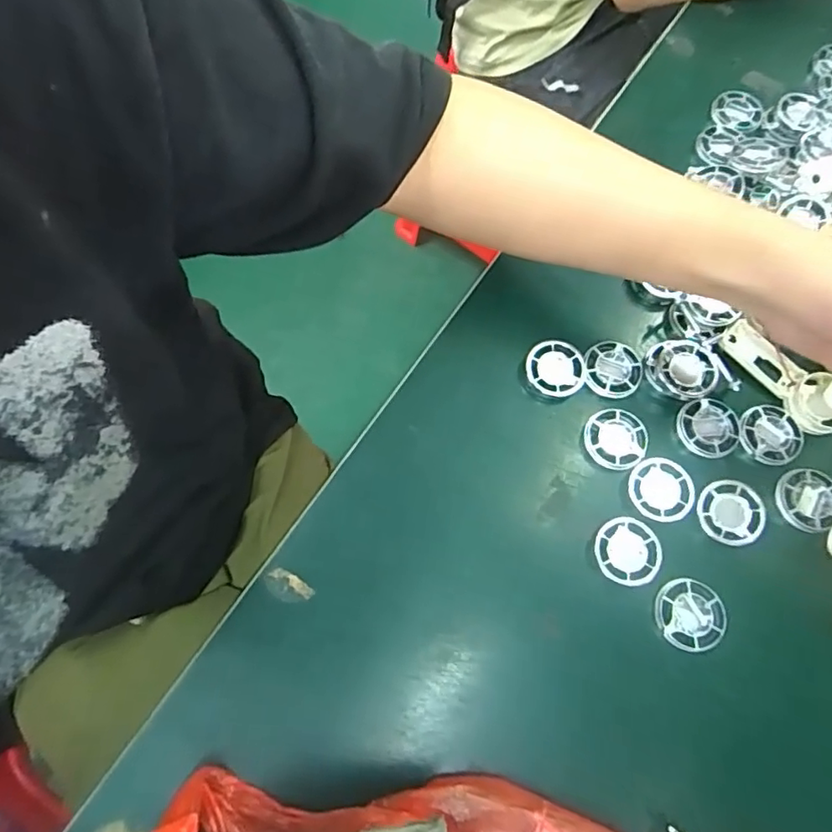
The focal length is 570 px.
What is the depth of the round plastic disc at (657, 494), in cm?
34.9
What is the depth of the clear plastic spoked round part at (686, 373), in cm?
37.2
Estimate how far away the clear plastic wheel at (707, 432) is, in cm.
36.3
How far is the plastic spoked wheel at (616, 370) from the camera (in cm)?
37.6
